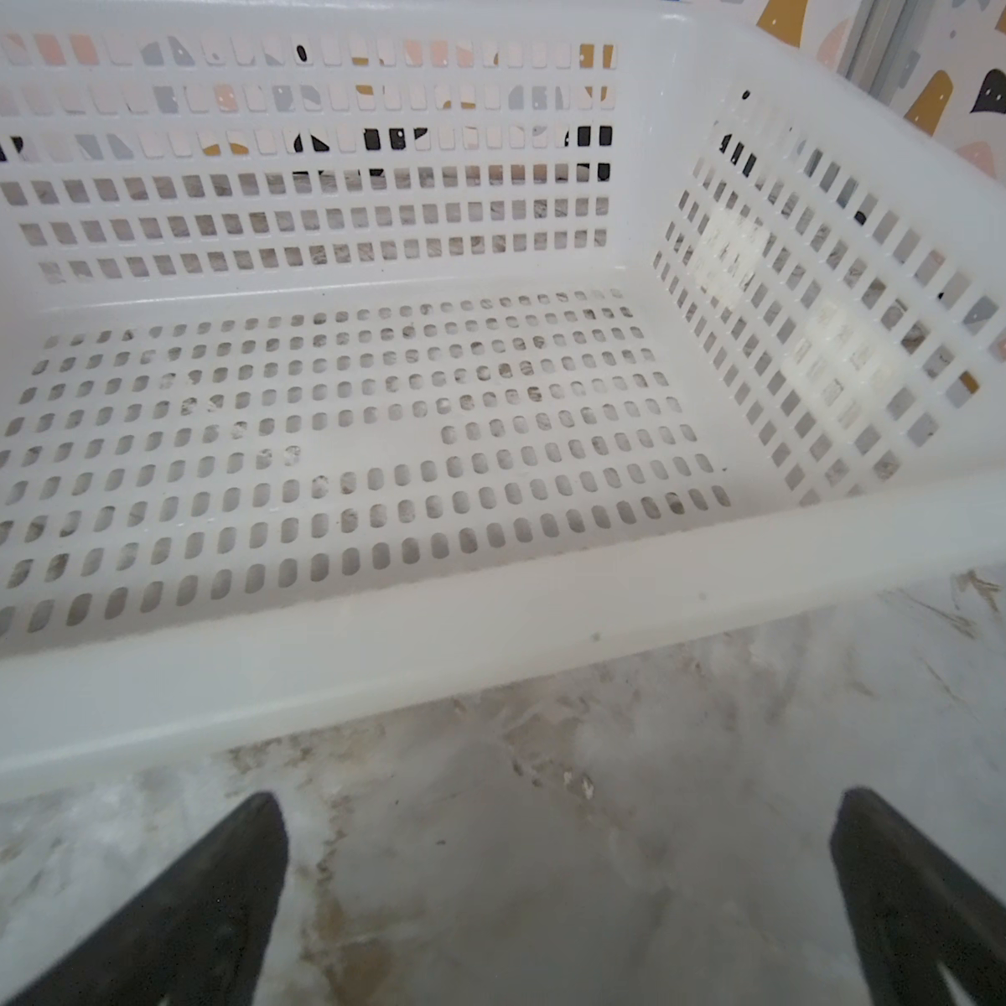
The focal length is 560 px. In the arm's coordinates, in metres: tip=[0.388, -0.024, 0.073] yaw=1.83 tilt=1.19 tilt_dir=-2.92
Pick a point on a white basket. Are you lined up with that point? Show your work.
White basket: pixel (354, 382)
Spot straight below the gripper: (547, 886)
Gap right in the image ≈ -0.084 m
Gap up in the image ≈ 0.159 m
Image right, in the arm's axes = (cos(yaw), sin(yaw)) = (cos(1.83), sin(1.83)) = (-0.256, 0.967)
Image up, in the arm's axes = (-sin(yaw), cos(yaw)) = (-0.967, -0.256)
Move = gap right * image right + gap up * image up = -0.084 * (-0.256, 0.967) + 0.159 * (-0.967, -0.256) = (-0.132, -0.122) m
New position = tip + move = (0.388, -0.024) + (-0.132, -0.122) = (0.256, -0.146) m
Length of the move = sqrt((-0.132)^2 + (-0.122)^2) = 0.180 m
Lined up (within 0.02 m)? 0.180 >= 0.02, so no
